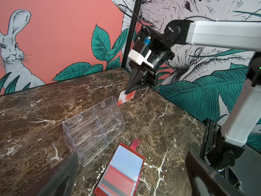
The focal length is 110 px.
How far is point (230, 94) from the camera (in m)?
0.594
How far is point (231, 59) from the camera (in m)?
0.548
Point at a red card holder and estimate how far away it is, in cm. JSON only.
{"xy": [142, 158], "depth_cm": 38.9}
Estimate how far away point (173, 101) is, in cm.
80.2
